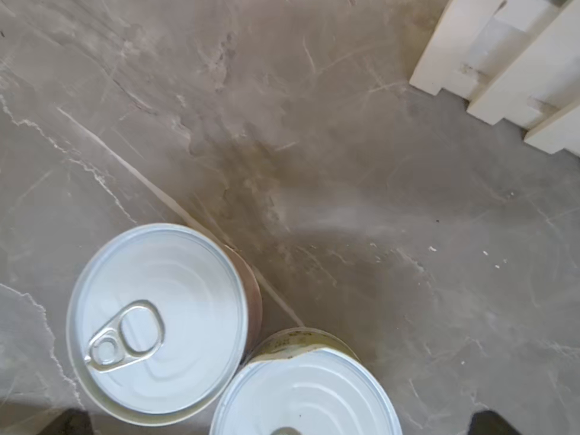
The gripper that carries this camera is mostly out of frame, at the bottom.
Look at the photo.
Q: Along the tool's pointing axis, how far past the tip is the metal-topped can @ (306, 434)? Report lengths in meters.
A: ~0.041 m
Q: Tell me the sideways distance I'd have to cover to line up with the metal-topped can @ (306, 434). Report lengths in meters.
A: Right 0.012 m
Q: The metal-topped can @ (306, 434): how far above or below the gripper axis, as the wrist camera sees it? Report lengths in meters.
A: Down 0.059 m
